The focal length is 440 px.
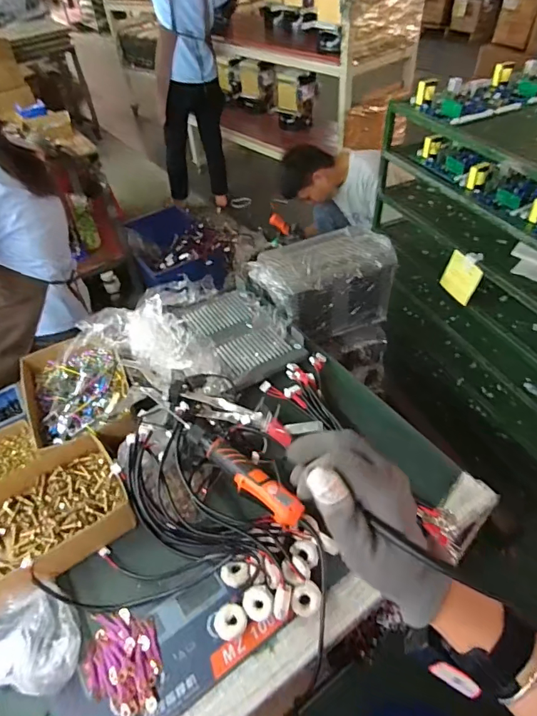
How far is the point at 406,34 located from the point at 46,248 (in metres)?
1.866

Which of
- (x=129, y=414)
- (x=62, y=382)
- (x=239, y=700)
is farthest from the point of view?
(x=62, y=382)

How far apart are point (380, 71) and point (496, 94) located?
1102mm

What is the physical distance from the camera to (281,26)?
2.325 metres

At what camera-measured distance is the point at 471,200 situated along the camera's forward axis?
987 millimetres

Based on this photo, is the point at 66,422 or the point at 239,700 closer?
the point at 239,700

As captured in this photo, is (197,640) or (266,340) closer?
(197,640)

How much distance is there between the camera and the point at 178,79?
7.416 feet

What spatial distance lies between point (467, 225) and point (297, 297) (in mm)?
523

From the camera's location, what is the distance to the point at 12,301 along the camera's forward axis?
1198 mm

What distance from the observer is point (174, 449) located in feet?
2.443

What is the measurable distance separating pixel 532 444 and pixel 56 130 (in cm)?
217.9

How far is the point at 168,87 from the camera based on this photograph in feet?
7.447

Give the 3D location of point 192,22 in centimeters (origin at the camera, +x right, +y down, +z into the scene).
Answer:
(-37.0, -162.9, 213.9)

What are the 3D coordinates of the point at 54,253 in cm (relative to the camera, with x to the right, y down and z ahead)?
(-60.0, -29.3, 123.6)

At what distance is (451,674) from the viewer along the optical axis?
0.350 m

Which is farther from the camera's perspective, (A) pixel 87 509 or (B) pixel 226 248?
(B) pixel 226 248

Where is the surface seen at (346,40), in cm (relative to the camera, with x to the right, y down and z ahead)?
(32.2, -130.9, 181.7)

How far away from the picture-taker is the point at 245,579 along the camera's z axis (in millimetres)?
645

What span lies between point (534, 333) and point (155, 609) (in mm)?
982

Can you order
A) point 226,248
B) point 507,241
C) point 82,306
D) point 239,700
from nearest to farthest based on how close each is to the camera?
point 239,700
point 507,241
point 82,306
point 226,248

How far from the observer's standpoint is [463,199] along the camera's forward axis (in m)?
0.994

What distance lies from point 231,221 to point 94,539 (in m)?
2.294
